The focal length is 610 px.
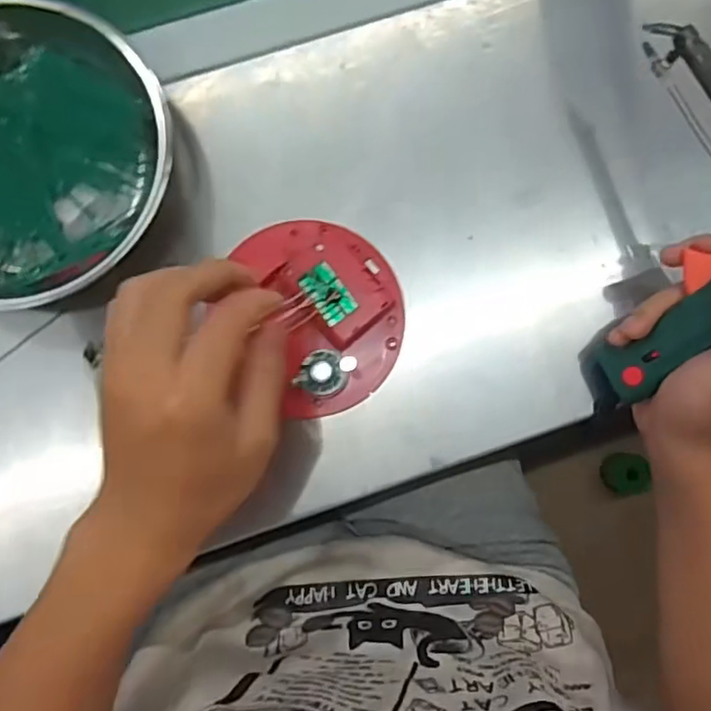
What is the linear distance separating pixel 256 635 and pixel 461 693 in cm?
15.6

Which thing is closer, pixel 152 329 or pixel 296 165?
pixel 152 329

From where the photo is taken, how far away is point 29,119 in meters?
0.424

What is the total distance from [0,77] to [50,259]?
0.404ft

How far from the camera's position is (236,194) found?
0.443 metres

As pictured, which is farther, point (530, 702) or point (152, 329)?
point (530, 702)

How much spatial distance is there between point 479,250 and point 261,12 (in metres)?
0.214

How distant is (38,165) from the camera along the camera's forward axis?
0.419 m

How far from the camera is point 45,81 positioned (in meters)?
0.429

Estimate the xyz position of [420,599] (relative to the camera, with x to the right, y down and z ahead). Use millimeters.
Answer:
(52, 187, 455)

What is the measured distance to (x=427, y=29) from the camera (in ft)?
1.372

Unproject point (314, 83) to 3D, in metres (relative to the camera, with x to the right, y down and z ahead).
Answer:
(-0.024, -0.181, 0.417)

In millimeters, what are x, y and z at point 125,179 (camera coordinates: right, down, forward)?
(-146, -114, 422)

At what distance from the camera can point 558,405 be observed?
401 millimetres

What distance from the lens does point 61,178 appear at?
420 millimetres

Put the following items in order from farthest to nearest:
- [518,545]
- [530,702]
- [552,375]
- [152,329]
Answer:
1. [518,545]
2. [552,375]
3. [530,702]
4. [152,329]

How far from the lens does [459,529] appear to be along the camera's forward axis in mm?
487

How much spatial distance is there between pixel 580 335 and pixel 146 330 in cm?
27.3

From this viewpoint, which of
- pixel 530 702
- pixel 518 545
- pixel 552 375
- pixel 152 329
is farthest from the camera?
pixel 518 545

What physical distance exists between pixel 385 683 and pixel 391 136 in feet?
1.164

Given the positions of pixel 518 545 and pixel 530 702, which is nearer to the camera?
pixel 530 702

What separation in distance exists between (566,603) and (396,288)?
0.299 m

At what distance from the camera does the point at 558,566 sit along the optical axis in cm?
50.2
